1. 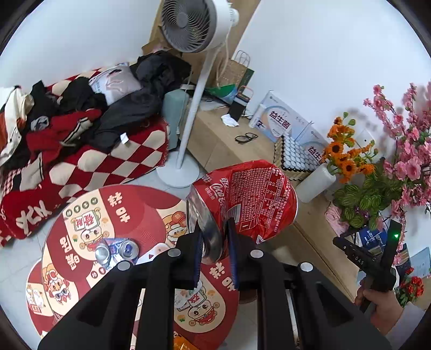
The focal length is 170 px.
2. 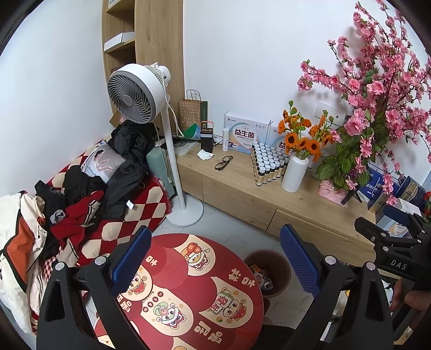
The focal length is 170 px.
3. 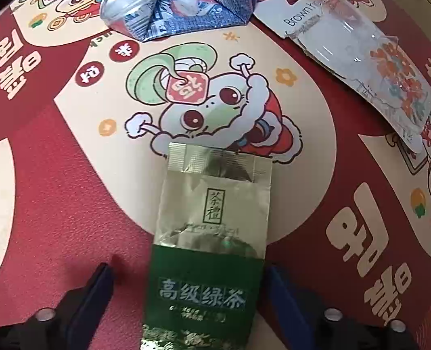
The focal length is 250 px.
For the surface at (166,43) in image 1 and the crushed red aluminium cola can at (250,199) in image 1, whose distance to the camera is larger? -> the surface at (166,43) in image 1
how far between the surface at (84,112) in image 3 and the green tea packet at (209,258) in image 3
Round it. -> 11 cm
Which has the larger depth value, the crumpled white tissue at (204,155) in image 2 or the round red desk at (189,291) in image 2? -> the crumpled white tissue
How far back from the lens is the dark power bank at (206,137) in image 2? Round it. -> 97 cm
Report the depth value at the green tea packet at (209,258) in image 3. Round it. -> 11 cm
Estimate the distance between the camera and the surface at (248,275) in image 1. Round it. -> 7 cm
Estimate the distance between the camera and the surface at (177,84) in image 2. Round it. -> 102 cm
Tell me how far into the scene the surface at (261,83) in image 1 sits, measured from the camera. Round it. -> 86 cm
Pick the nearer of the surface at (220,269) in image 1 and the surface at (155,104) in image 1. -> the surface at (220,269) in image 1
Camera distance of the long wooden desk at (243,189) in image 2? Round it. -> 82 cm
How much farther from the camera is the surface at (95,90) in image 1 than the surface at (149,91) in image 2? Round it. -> 10 cm
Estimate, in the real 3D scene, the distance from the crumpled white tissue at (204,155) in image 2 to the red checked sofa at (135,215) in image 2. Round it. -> 56 cm
